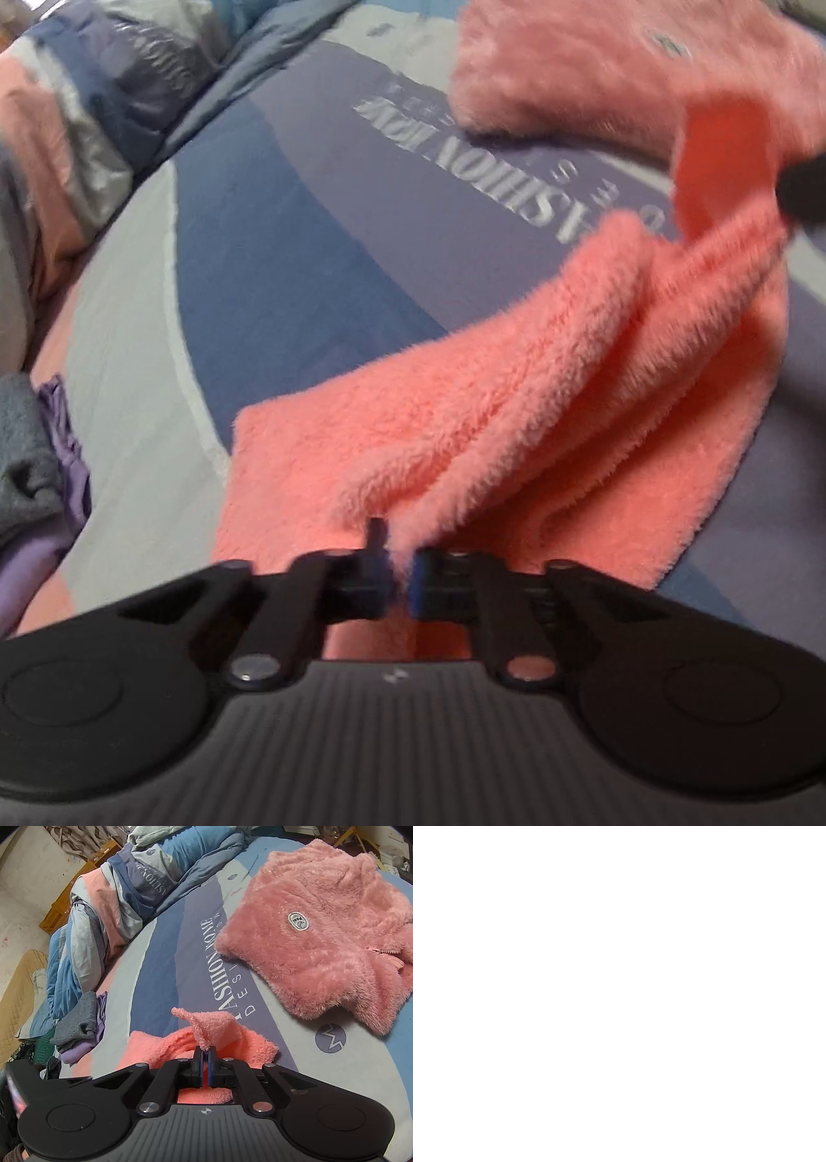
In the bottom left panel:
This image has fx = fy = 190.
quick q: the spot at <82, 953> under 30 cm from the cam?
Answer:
no
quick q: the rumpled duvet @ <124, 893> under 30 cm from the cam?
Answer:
no
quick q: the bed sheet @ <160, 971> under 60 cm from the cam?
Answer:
yes
